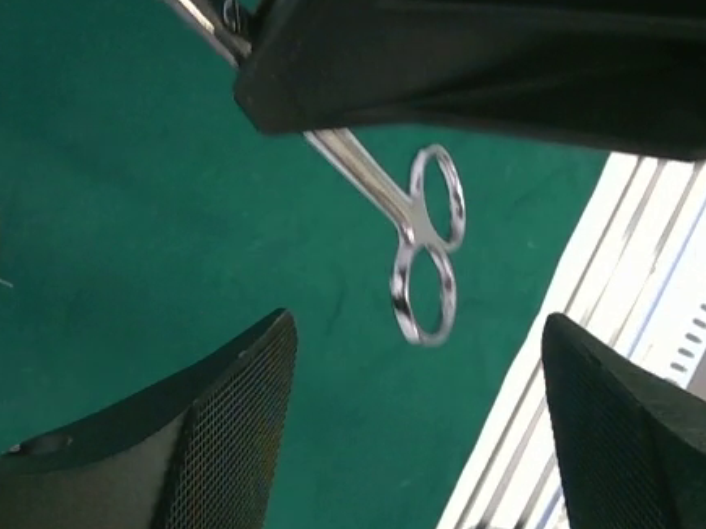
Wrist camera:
what depth is the surface at (x=103, y=28) at
Roughly is fine. Tell me briefly. 23 cm or so.
how far the surface at (x=145, y=153) from the surface at (x=557, y=20)
Roughly is fine. Answer in a sentence. My estimate is 20 cm.
Please report the distance between the lens and the surface at (x=145, y=153). Roughly is fine. Tell me briefly. About 25 cm from the camera.
what depth is the surface at (x=174, y=39) at
Roughly is fine. Tell me briefly. 24 cm.
camera to the surface at (x=482, y=335) distance pls
Roughly is fine. Tell me briefly. Approximately 34 cm.
